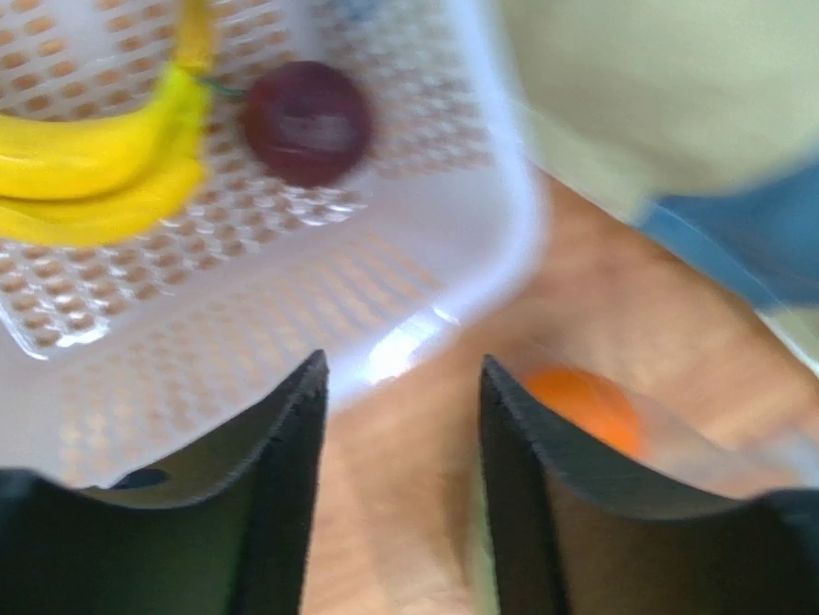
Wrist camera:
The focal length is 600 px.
Which horizontal direction in the frame leads the dark purple fruit at pixel (306,117) to the orange at pixel (578,395)? Return JSON.
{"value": "right"}

Moving the orange at pixel (578,395) horizontally to reach the white perforated basket at pixel (7,354): right or left? Return JSON.
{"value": "left"}

Would going 20 cm forward take the gripper's fingertips beyond the orange at pixel (578,395)? Return JSON.
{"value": true}

Picture-wise, is the dark purple fruit at pixel (306,117) up or down from the white perforated basket at pixel (7,354)? Return JSON.
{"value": "up"}

